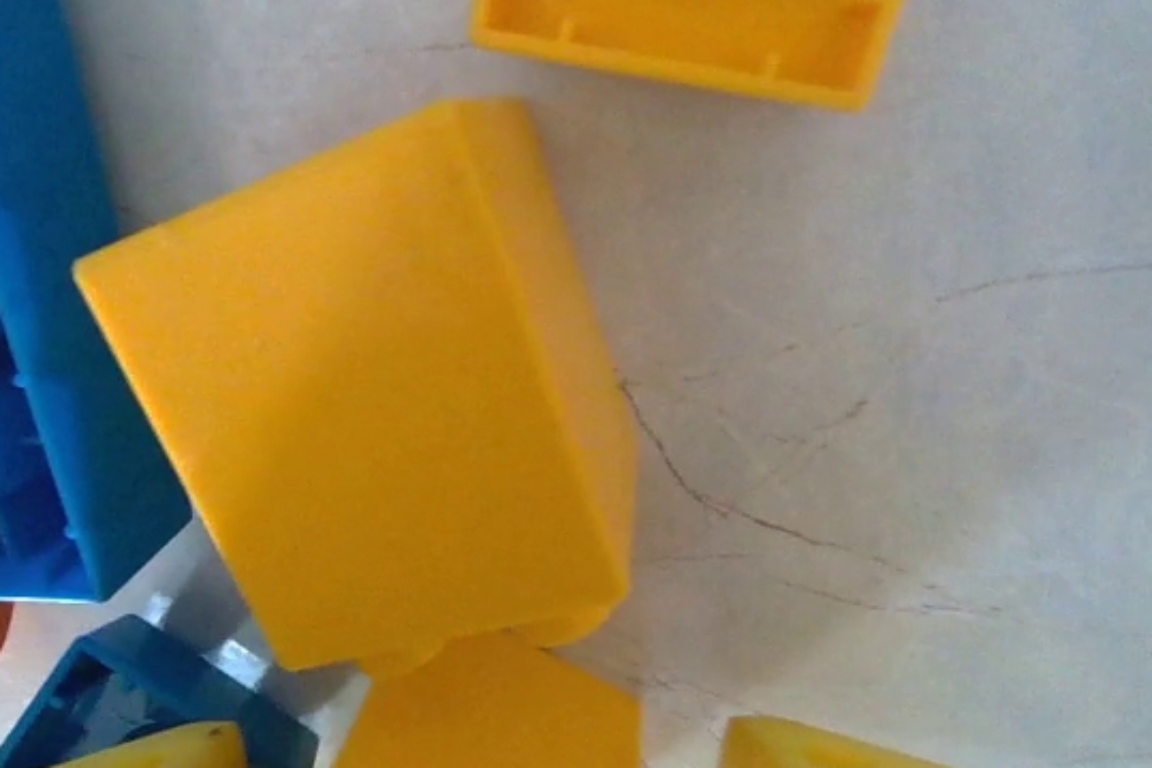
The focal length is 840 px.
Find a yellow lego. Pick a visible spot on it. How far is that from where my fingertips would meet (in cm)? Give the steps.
Where the fingertips would meet: at (480, 762), depth ~ 9.3 cm
Yellow lego: at (360, 345), depth ~ 6.0 cm
Ahead = object depth - fingertip depth = 6.0 - 9.3 = -3.3 cm
Right of the fingertips ~ -0.9 cm
Down from the fingertips ~ -4.2 cm
Straight-line distance = sqrt(ahead**2 + right**2 + down**2) = sqrt((-3.3)**2 + (-0.9)**2 + (-4.2)**2) = 5.4 cm
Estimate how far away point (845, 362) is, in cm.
8.4
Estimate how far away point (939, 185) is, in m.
0.076
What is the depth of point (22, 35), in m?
0.078
